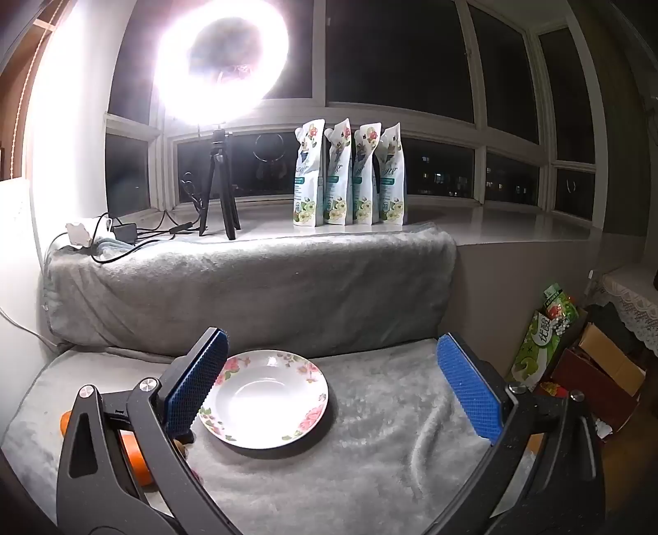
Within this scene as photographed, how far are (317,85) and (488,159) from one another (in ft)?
3.329

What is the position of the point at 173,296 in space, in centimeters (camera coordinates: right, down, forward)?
(-23.3, 5.5, 32.1)

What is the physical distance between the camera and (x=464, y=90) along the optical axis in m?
1.032

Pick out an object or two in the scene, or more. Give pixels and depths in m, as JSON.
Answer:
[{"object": "flowered plate", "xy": [263, 398], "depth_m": 0.308}]

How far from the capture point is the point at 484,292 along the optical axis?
0.445 m

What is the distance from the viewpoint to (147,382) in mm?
63

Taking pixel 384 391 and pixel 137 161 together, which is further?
pixel 137 161

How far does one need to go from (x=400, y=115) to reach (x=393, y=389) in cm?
112.5

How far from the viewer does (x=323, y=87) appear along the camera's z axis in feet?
3.029

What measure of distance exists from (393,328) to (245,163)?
967 millimetres

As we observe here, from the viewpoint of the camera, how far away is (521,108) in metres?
1.078

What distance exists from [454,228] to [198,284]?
1.704 feet

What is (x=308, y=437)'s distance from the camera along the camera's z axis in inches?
9.91

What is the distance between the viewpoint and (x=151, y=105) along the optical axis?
760 mm

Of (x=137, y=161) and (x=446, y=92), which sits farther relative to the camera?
(x=446, y=92)

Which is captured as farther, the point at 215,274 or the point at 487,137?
the point at 487,137

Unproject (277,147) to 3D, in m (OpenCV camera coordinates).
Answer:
(-0.236, -0.495, 1.029)

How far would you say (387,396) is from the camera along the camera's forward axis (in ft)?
1.027
